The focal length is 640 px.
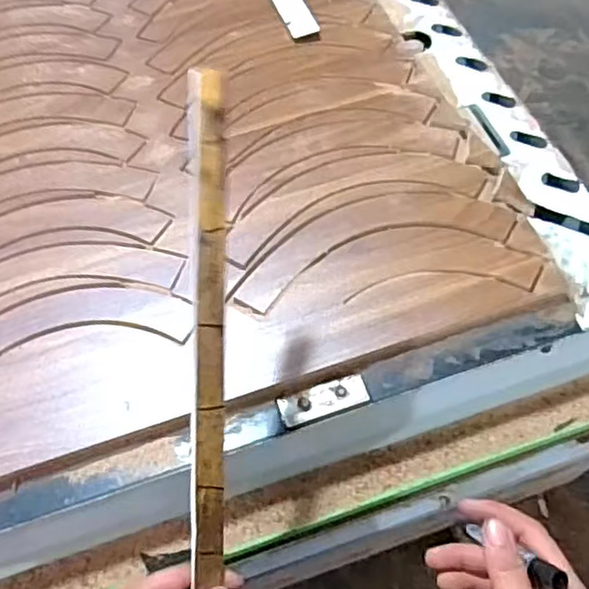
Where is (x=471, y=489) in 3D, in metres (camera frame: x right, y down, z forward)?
(0.256, 0.283, 0.957)

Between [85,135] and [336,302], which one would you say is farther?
[85,135]

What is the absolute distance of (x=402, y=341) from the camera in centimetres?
70.3

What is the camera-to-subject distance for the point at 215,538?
1.768ft

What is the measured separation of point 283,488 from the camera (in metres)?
0.77

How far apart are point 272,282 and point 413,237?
17.6cm

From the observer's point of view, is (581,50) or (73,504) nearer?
(73,504)

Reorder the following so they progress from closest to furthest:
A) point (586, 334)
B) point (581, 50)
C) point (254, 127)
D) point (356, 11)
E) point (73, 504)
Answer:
point (73, 504) → point (586, 334) → point (254, 127) → point (356, 11) → point (581, 50)

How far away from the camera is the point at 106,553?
0.74 m

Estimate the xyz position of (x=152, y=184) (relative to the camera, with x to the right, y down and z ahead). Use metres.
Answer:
(-0.184, -0.143, 0.812)

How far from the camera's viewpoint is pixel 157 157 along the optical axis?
2.724 ft

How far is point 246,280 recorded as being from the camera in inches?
28.98

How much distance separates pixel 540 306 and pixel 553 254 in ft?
0.25

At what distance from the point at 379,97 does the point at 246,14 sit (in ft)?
0.85

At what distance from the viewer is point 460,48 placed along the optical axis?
946 millimetres

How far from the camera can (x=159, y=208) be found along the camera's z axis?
793mm

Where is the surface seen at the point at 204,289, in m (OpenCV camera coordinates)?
(-0.071, -0.004, 0.500)

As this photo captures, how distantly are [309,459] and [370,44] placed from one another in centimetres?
58.5

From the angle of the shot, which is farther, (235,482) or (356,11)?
(356,11)

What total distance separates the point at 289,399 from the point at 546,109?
5.473 feet

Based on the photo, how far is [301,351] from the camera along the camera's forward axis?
0.70 meters

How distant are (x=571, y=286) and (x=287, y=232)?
33.1 cm

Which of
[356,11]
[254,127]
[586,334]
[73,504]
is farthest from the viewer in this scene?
[356,11]
